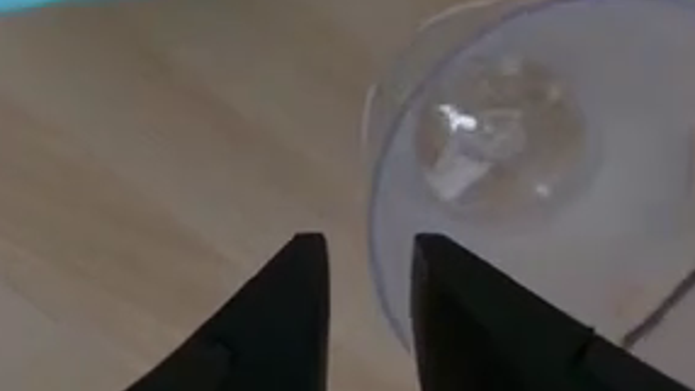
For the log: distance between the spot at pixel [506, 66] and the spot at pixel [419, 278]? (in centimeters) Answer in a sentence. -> The Euclidean distance from the spot at pixel [506, 66] to the spot at pixel [419, 278] measures 12.2 cm.
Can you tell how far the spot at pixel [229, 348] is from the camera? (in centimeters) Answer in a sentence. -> The range from the camera to the spot at pixel [229, 348] is 7.2 cm.
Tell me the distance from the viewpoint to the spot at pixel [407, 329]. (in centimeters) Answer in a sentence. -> In this image, the depth of the spot at pixel [407, 329] is roughly 22.9 cm.
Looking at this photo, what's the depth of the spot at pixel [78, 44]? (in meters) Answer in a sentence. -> From the viewpoint of this photo, the spot at pixel [78, 44] is 0.200 m away.
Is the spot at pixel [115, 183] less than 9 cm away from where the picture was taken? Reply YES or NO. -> NO
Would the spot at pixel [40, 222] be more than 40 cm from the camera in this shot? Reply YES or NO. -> NO
